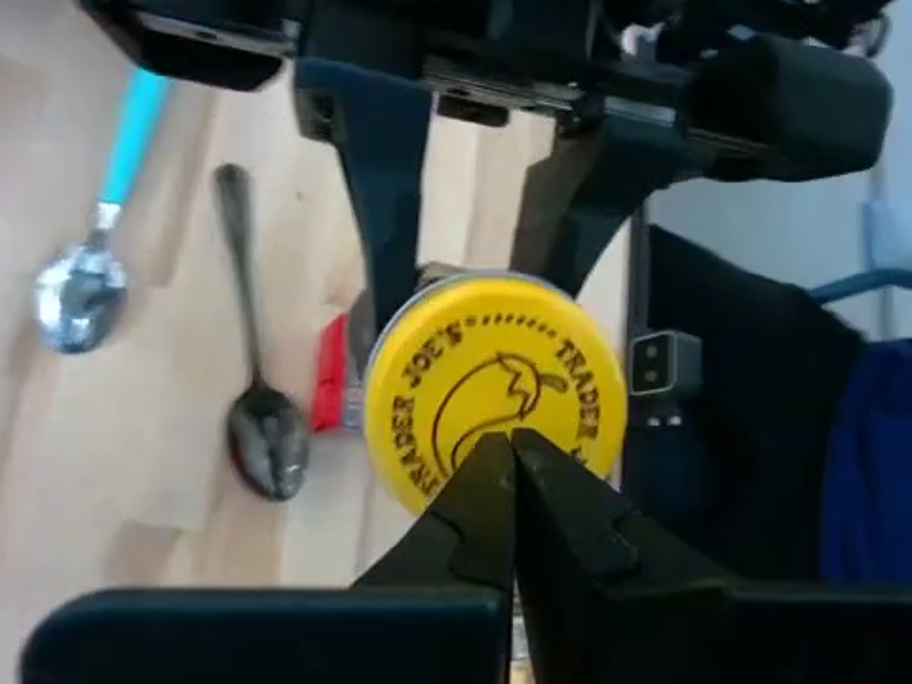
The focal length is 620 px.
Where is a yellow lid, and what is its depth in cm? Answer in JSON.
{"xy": [493, 361], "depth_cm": 10.7}
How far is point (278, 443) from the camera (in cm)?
33.1
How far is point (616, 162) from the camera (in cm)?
14.0
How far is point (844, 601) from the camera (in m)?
0.035
